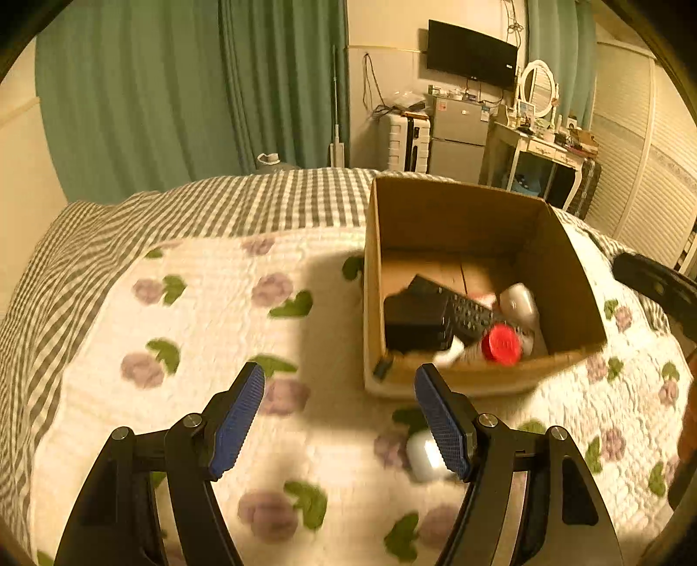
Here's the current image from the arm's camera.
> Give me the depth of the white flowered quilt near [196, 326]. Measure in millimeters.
The camera is 260 mm from the white flowered quilt near [196, 326].
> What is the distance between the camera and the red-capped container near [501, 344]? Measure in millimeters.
About 185 mm.
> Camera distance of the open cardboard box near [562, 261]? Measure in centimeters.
The open cardboard box near [562, 261] sits about 21.6 cm away.
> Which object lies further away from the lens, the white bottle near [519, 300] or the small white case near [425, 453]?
The white bottle is more distant.
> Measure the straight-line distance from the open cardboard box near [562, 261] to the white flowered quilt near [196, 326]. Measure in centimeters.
Straight line: 40.7 cm.
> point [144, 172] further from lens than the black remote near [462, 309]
Yep
